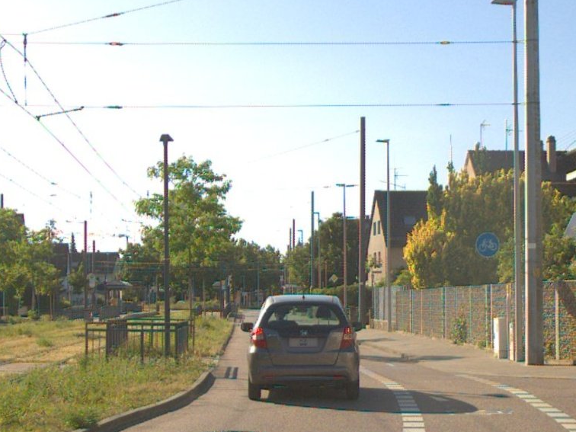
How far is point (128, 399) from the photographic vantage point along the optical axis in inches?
660

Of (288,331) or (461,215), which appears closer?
(288,331)

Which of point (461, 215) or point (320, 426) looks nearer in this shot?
point (320, 426)

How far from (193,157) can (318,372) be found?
2572cm

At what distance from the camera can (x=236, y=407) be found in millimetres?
17008

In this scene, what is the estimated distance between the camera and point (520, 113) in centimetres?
3123

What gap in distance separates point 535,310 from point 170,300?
9.12 meters

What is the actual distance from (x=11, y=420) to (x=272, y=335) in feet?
14.7

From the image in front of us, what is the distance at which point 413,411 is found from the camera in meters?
16.3

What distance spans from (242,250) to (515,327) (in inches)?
1039

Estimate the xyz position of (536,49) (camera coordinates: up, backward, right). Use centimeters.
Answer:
(376, -2944, 588)

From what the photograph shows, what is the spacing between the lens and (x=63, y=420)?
549 inches

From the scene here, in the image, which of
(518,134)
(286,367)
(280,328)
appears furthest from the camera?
(518,134)

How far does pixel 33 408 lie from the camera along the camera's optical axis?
51.3 feet

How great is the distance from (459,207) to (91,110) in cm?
2839

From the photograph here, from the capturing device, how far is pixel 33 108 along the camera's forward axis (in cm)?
2924

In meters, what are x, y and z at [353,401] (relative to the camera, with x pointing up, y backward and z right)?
(-2.57, -17.69, 0.96)

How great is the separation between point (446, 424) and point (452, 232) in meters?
40.7

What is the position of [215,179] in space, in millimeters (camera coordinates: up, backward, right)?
(1156, -41653, -2449)

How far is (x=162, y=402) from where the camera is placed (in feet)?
53.8

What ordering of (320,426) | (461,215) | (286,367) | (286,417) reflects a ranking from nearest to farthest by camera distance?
1. (320,426)
2. (286,417)
3. (286,367)
4. (461,215)

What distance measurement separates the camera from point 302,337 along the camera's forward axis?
56.2ft

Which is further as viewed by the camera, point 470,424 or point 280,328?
point 280,328
